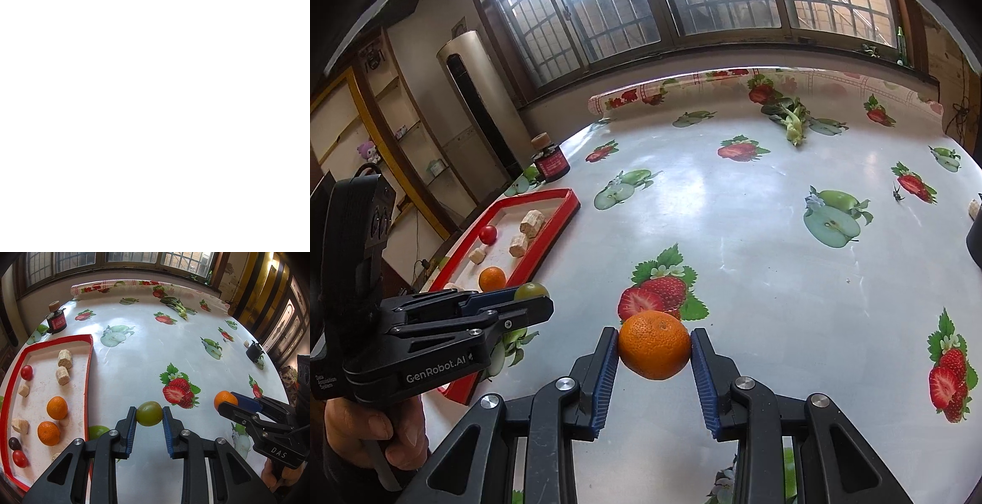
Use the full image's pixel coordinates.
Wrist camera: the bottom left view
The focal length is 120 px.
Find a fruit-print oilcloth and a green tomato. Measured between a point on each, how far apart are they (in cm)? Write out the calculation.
Fruit-print oilcloth: at (139, 353), depth ≈ 24.3 cm
Green tomato: at (149, 413), depth ≈ 10.9 cm
Gap across the image ≈ 8.8 cm
Depth gap = 24.3 − 10.9 = 13.4 cm
Total distance = √(gap across the image² + depth gap²) = √(8.8² + 13.4²) = 16.0 cm
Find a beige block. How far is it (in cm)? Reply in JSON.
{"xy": [246, 343], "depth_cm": 37.0}
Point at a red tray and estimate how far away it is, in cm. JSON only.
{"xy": [88, 376], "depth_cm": 18.1}
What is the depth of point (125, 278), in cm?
88.1
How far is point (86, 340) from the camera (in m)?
0.221
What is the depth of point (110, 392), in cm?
18.4
